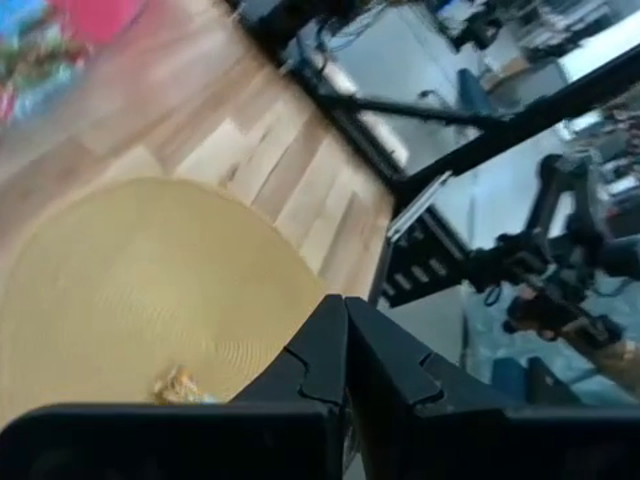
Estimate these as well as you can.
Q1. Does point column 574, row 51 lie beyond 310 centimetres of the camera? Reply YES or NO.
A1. YES

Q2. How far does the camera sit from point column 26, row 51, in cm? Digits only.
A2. 37.0

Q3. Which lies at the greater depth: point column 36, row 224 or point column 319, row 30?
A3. point column 319, row 30

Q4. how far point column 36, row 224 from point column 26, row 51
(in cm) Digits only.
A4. 15.5

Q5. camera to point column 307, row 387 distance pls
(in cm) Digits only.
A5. 6.1

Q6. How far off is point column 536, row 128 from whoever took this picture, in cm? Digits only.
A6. 67.0

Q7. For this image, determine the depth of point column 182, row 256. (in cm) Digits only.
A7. 44.4

